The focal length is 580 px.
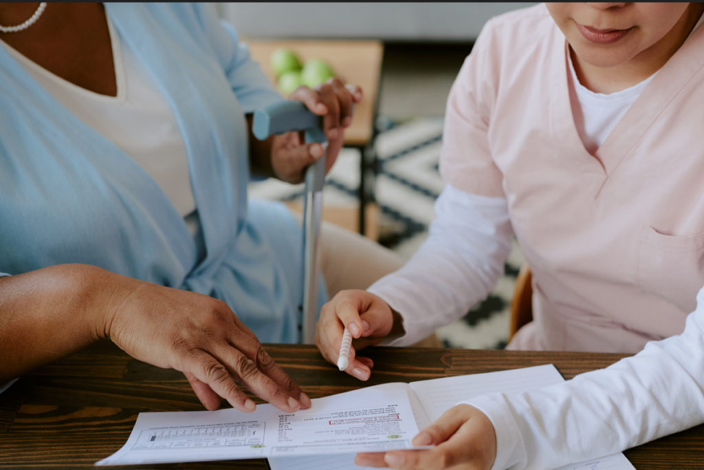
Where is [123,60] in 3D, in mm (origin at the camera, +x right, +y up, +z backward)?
(-383, 293, -971)

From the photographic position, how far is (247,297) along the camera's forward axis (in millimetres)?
1033

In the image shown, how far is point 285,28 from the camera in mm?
3172

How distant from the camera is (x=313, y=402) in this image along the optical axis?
633mm

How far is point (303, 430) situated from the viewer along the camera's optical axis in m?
0.58

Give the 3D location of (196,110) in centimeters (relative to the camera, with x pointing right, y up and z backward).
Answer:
(-27, 21, -99)

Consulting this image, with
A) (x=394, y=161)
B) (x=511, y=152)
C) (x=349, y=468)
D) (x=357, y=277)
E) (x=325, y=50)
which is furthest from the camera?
(x=394, y=161)

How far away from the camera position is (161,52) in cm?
99

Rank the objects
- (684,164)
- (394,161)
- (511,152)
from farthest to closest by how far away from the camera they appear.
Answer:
(394,161)
(511,152)
(684,164)

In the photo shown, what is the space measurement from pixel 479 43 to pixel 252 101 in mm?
508

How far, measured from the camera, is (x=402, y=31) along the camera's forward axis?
3.14 metres

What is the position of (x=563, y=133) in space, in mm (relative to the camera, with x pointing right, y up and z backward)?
(283, 136, -776)

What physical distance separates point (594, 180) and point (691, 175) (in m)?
0.11

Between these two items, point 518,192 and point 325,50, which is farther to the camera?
point 325,50

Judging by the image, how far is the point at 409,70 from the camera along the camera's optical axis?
3199 millimetres

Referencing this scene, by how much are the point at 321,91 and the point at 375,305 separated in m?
0.40

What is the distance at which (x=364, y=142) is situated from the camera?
1.71 meters

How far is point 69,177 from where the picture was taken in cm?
80

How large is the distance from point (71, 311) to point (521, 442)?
1.62ft

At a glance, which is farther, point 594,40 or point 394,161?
point 394,161

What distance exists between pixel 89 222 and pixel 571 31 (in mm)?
666

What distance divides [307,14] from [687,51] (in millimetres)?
2694

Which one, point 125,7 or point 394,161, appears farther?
point 394,161
